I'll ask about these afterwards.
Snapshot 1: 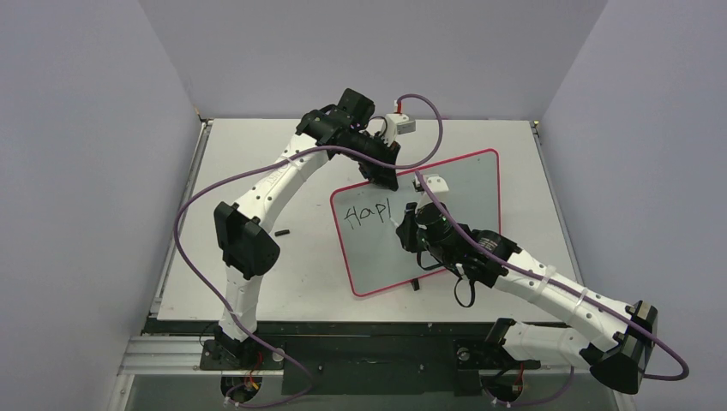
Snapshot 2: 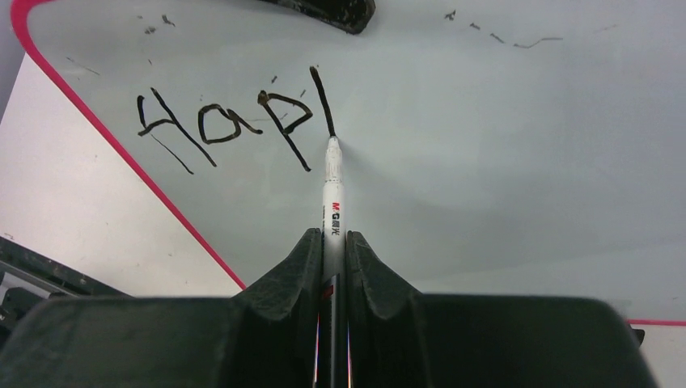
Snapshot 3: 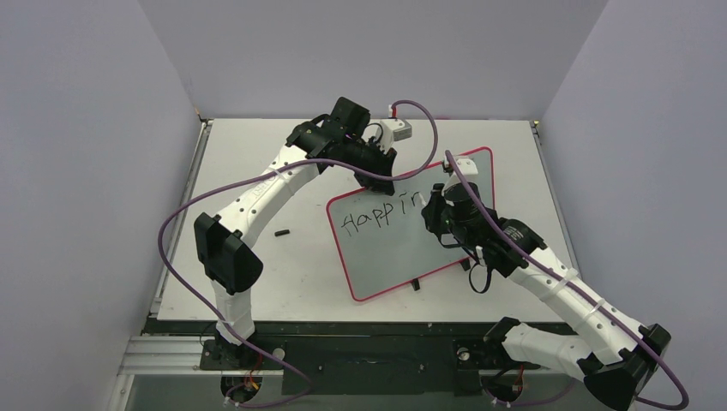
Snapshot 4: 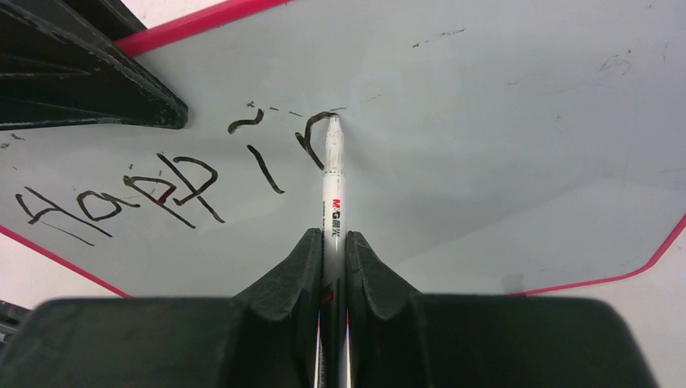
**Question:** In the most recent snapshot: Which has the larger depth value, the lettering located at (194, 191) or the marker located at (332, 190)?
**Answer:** the lettering

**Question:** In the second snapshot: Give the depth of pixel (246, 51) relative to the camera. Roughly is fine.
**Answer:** approximately 142 millimetres

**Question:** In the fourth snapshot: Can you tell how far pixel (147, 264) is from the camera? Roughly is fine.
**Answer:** approximately 248 millimetres

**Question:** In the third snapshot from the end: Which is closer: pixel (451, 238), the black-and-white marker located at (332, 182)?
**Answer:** the black-and-white marker located at (332, 182)

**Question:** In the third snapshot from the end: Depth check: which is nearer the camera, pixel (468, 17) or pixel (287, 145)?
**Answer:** pixel (468, 17)

